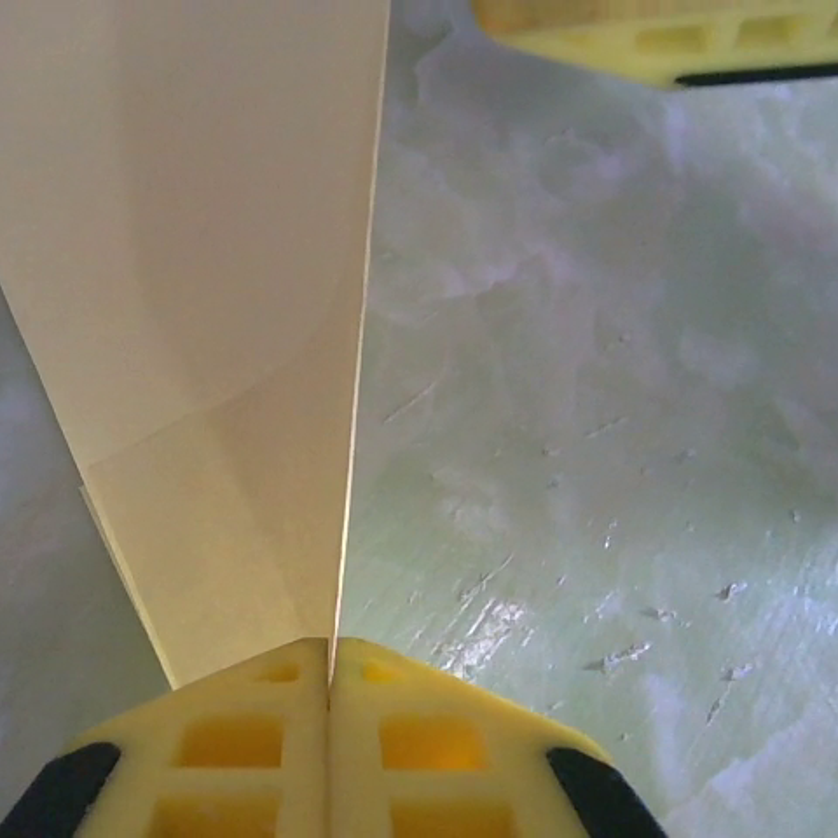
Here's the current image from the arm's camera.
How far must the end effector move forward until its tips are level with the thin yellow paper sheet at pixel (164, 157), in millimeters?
The approach depth from the fingertips to the thin yellow paper sheet at pixel (164, 157) is about 64 mm.

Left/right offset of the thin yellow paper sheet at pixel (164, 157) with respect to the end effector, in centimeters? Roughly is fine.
The side offset from the fingertips to the thin yellow paper sheet at pixel (164, 157) works out to 3 cm to the left.

